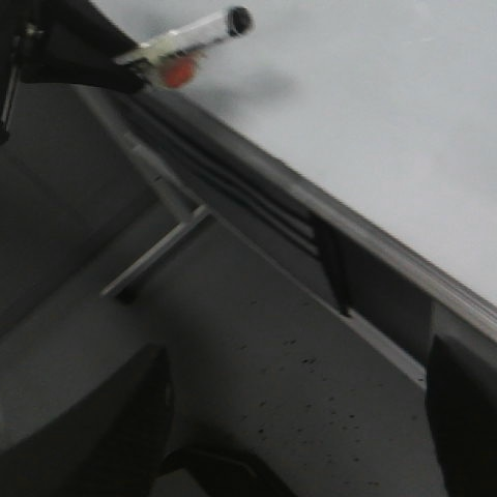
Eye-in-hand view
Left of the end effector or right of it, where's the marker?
Left
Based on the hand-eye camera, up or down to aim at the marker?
Up
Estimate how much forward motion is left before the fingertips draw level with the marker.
0.225 m
